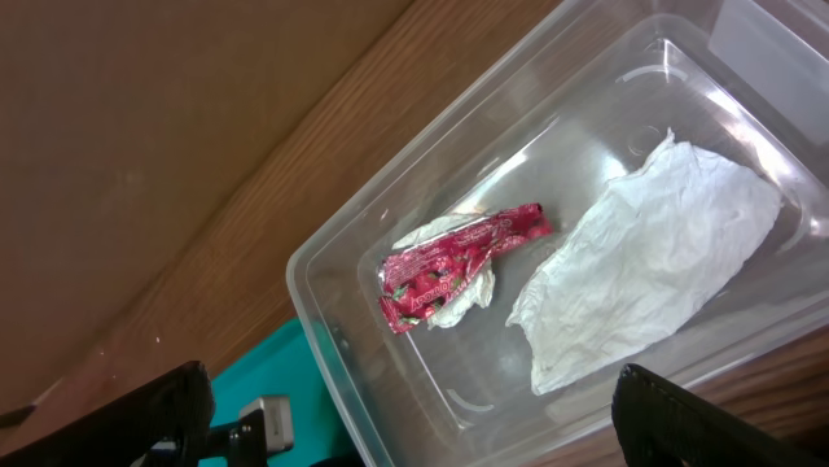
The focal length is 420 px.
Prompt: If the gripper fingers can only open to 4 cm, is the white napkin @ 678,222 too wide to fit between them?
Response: yes

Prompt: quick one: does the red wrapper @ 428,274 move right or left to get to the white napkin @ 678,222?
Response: right

